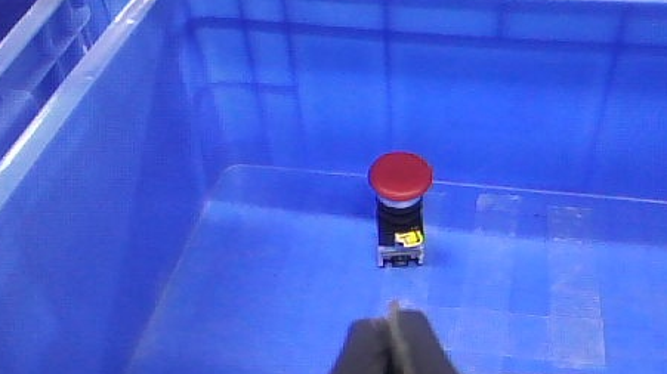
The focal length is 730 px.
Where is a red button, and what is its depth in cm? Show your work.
Position in the image: (401, 175)
Opposite edges: (368, 176), (432, 176)
Apparent span = 432 − 368 = 64 px
True span ≈ 3.8 cm
Distance from the camera = focal length × true span / apparent span = 730 × 3.8 / 64 = 43.3 cm
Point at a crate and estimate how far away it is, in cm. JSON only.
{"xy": [135, 308], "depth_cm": 43.4}
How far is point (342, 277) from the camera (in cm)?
47.6
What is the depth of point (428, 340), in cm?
10.4
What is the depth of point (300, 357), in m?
0.436
